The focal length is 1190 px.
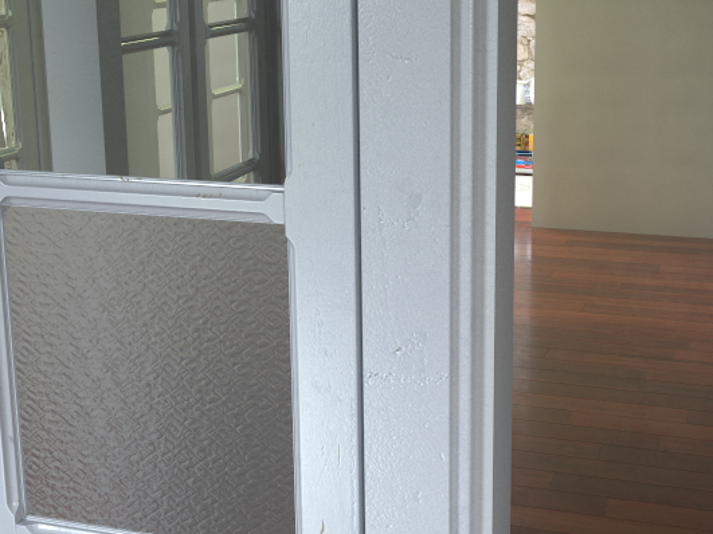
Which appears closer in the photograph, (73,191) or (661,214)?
(73,191)

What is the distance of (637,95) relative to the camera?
24.1 ft

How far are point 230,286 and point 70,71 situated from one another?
0.29 meters

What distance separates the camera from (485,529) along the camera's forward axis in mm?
1292

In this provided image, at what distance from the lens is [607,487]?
4.15m

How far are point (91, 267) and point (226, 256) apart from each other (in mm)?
170

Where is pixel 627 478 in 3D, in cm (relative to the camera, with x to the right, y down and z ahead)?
(96, 74, 422)

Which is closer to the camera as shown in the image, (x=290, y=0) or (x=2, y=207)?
(x=290, y=0)

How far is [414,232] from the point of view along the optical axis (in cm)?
119

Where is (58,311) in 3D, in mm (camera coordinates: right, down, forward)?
(-345, 51, 1393)

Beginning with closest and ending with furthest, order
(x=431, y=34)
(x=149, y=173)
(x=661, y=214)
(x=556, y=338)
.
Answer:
(x=431, y=34)
(x=149, y=173)
(x=556, y=338)
(x=661, y=214)

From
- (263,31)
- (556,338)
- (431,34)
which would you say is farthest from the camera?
(556,338)

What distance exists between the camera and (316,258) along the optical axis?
125 cm

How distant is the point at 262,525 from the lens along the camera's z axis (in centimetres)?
138

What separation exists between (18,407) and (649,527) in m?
2.85

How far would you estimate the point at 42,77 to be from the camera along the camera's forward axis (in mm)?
1318

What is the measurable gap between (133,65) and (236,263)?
0.24 meters

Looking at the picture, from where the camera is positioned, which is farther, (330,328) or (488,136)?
(330,328)

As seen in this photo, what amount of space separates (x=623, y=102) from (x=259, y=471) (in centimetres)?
639

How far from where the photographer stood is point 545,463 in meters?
4.34

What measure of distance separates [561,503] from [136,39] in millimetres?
3104

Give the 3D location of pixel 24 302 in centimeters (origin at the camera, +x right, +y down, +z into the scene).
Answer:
(-39, 4, 140)

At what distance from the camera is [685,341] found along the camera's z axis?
558 cm
